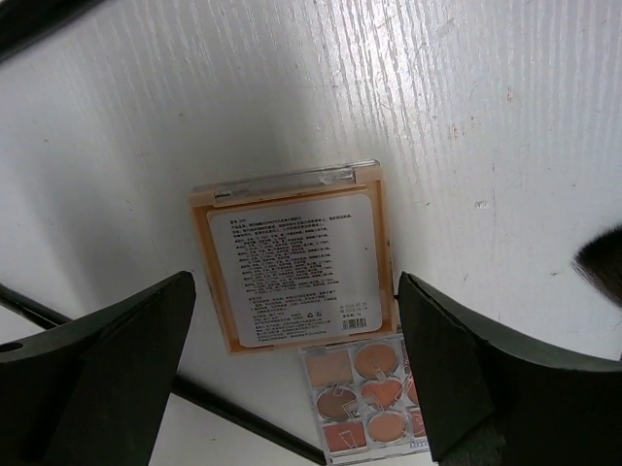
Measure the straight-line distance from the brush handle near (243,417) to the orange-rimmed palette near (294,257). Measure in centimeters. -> roughly 9.5 centimeters
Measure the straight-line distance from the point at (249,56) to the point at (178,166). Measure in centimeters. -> roughly 4.6 centimeters
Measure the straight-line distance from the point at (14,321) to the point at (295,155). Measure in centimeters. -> roughly 14.3 centimeters
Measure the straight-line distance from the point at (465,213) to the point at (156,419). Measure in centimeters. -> roughly 13.0 centimeters
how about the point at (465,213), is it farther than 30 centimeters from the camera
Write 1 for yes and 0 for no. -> 0
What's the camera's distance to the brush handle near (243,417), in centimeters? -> About 18.5 centimeters from the camera.
